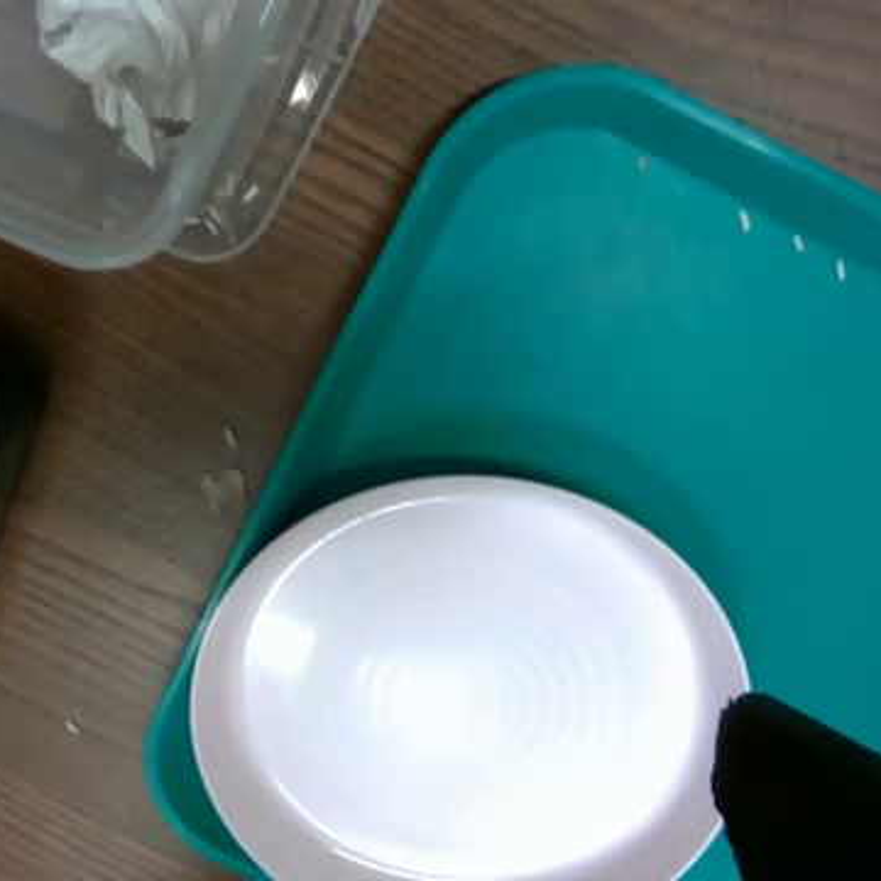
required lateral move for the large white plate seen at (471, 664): Right.
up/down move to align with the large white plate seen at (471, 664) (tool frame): 0.124 metres down.
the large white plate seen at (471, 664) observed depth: 0.284 metres.
